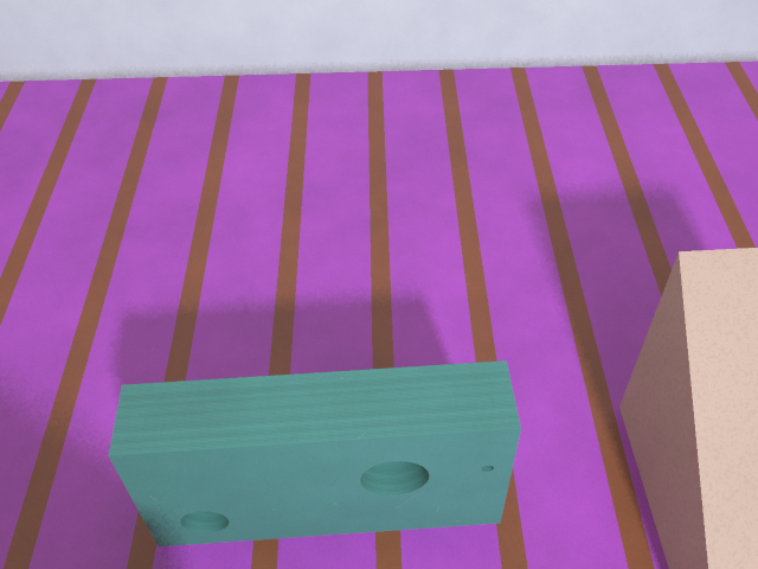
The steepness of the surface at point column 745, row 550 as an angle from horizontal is 36°.
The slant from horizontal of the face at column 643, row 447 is 90°.
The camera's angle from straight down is 42°.
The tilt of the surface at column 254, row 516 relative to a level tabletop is 90°.
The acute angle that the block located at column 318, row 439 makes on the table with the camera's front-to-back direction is 87°.
